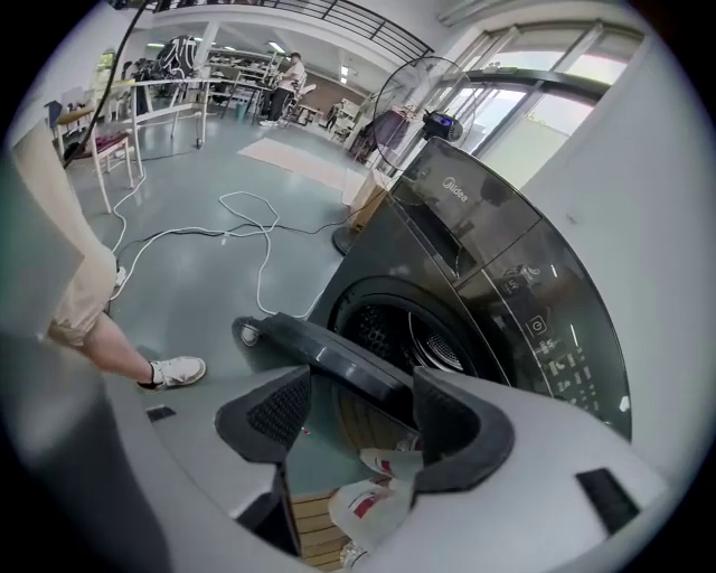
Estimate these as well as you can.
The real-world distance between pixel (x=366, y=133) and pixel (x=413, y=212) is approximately 476.5 centimetres.
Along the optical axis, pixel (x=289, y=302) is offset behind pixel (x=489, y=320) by 67.9 centimetres.
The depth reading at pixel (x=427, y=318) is 26.5 centimetres.
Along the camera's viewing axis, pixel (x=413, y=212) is 25.6 centimetres out.
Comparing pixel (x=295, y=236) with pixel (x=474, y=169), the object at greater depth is pixel (x=295, y=236).
